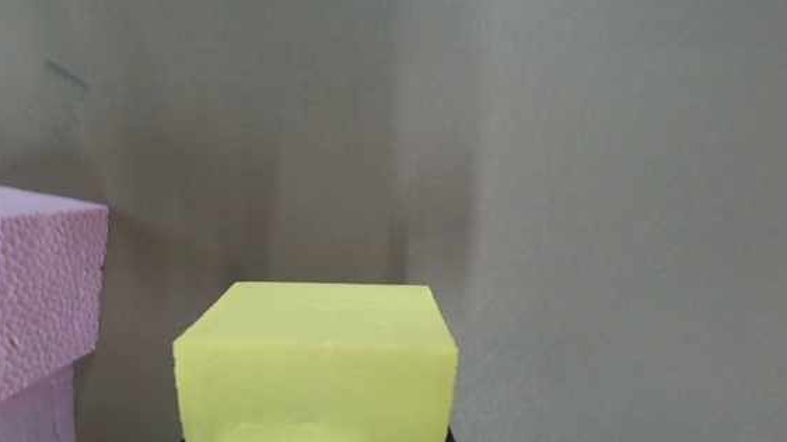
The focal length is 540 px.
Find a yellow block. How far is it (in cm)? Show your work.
Position in the image: (314, 383)
Edges: (184, 430), (444, 430)
Size in pixels = 444 - 184 = 260 px
Real size: about 6.0 cm
Distance = focal length * real size / size in pixels = 540 * 6.0 / 260 = 12.5 cm
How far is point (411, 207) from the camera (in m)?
0.207
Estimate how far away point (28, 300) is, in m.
0.177
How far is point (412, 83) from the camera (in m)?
0.201
